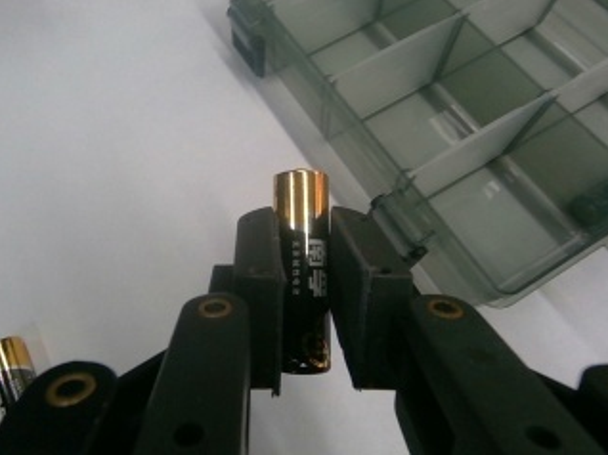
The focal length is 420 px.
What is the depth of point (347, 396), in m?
0.16
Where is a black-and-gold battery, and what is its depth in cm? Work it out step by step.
Pixel: (301, 184)
Edge pixels: (300, 171), (303, 373)
Size in pixels = √((303 − 300)² + (373 − 171)²) = 202 px
Real size ≈ 4.9 cm
Depth = focal length × real size / size in pixels = 420 × 4.9 / 202 = 10.2 cm
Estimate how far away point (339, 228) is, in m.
0.10
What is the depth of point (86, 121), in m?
0.21
